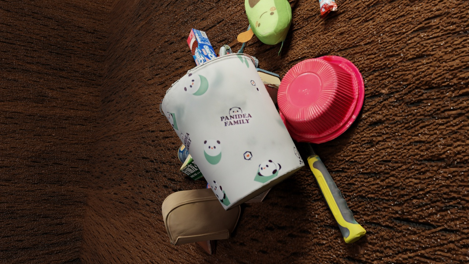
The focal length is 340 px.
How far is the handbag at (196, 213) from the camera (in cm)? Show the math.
Edges: (162, 215), (239, 215)
Physical size ≈ 20.7 cm
Apparent size = 239 - 162 = 77 px
Distance = focal length * physical size / apparent size = 340 * 20.7 / 77 = 91.4 cm
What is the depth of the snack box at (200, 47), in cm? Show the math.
Edges: (192, 28), (207, 61)
Physical size ≈ 12.5 cm
Apparent size = sqrt((207 - 192)^2 + (61 - 28)^2) = 36 px
Distance = focal length * physical size / apparent size = 340 * 12.5 / 36 = 118.1 cm
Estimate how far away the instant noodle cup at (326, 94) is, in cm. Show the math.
Edges: (319, 56), (319, 143)
Physical size ≈ 17.6 cm
Apparent size = 143 - 56 = 87 px
Distance = focal length * physical size / apparent size = 340 * 17.6 / 87 = 68.8 cm
